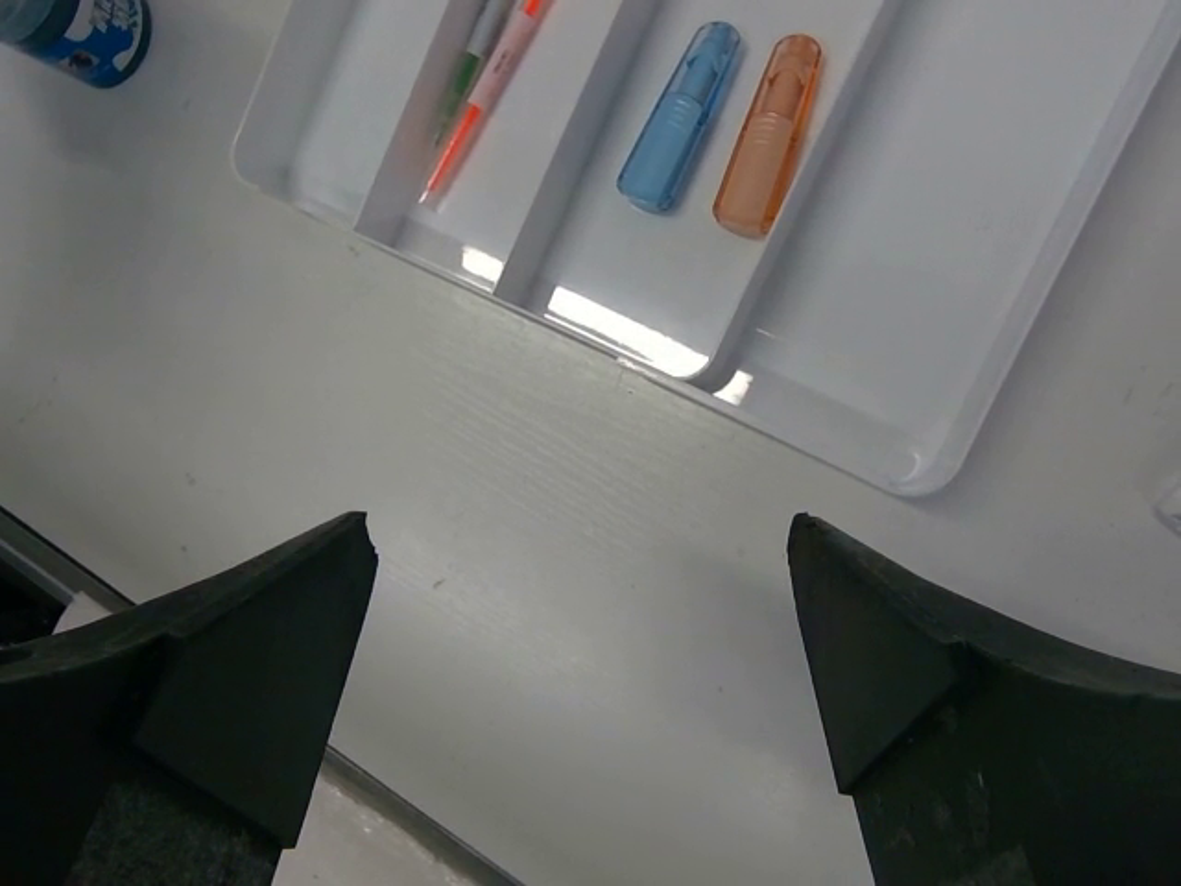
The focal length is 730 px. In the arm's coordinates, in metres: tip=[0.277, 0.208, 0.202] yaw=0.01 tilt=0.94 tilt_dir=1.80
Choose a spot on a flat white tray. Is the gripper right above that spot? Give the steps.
Flat white tray: at (960, 222)
Spot straight below the gripper: (713, 497)
Gap right in the picture ≈ 0.103 m
Gap up in the picture ≈ 0.114 m
Picture right, in the arm's axes = (cos(yaw), sin(yaw)) = (cos(0.01), sin(0.01)) = (1.000, 0.010)
Picture up, in the arm's axes = (-sin(yaw), cos(yaw)) = (-0.010, 1.000)
Move = gap right · picture right + gap up · picture up = 0.103 · (1.000, 0.010) + 0.114 · (-0.010, 1.000) = (0.102, 0.115) m
New position = tip + move = (0.277, 0.208) + (0.102, 0.115) = (0.379, 0.323) m
Length of the move = √(0.102² + 0.115²) = 0.154 m
Lined up (within 0.02 m)? 0.154 ≥ 0.02, so no
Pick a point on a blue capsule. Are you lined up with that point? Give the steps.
Blue capsule: at (676, 119)
Spot straight below the gripper: (713, 497)
Gap right in the picture ≈ -0.011 m
Gap up in the picture ≈ 0.164 m
Picture right, in the arm's axes = (cos(yaw), sin(yaw)) = (cos(0.01), sin(0.01)) = (1.000, 0.010)
Picture up, in the arm's axes = (-sin(yaw), cos(yaw)) = (-0.010, 1.000)
Move = gap right · picture right + gap up · picture up = -0.011 · (1.000, 0.010) + 0.164 · (-0.010, 1.000) = (-0.013, 0.164) m
New position = tip + move = (0.277, 0.208) + (-0.013, 0.164) = (0.264, 0.372) m
Length of the move = √((-0.013)² + 0.164²) = 0.165 m
Lined up (within 0.02 m)? 0.165 ≥ 0.02, so no
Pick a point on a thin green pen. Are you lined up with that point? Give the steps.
Thin green pen: at (456, 83)
Spot straight below the gripper: (713, 497)
Gap right in the picture ≈ -0.121 m
Gap up in the picture ≈ 0.199 m
Picture right, in the arm's axes = (cos(yaw), sin(yaw)) = (cos(0.01), sin(0.01)) = (1.000, 0.010)
Picture up, in the arm's axes = (-sin(yaw), cos(yaw)) = (-0.010, 1.000)
Move = gap right · picture right + gap up · picture up = -0.121 · (1.000, 0.010) + 0.199 · (-0.010, 1.000) = (-0.123, 0.198) m
New position = tip + move = (0.277, 0.208) + (-0.123, 0.198) = (0.154, 0.406) m
Length of the move = √((-0.123)² + 0.198²) = 0.233 m
Lined up (within 0.02 m)? 0.233 ≥ 0.02, so no
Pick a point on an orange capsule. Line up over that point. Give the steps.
Orange capsule: at (766, 135)
Spot straight below the gripper: (713, 497)
Gap right in the picture ≈ 0.027 m
Gap up in the picture ≈ 0.153 m
Picture right, in the arm's axes = (cos(yaw), sin(yaw)) = (cos(0.01), sin(0.01)) = (1.000, 0.010)
Picture up, in the arm's axes = (-sin(yaw), cos(yaw)) = (-0.010, 1.000)
Move = gap right · picture right + gap up · picture up = 0.027 · (1.000, 0.010) + 0.153 · (-0.010, 1.000) = (0.025, 0.153) m
New position = tip + move = (0.277, 0.208) + (0.025, 0.153) = (0.302, 0.361) m
Length of the move = √(0.025² + 0.153²) = 0.155 m
Already lined up (within 0.02 m)? 0.155 ≥ 0.02, so no
